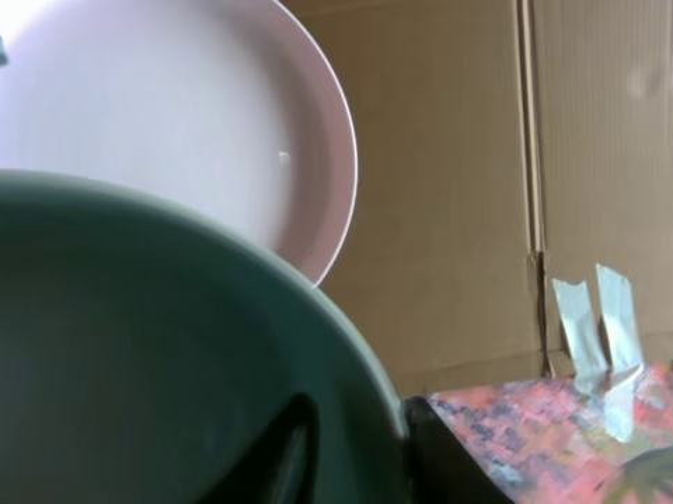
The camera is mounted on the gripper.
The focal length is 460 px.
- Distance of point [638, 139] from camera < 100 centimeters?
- yes
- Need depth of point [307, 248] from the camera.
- 23.6 centimeters
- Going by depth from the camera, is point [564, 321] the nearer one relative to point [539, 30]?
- no
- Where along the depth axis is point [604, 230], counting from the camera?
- 65.8 centimeters
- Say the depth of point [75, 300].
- 11.2 centimeters
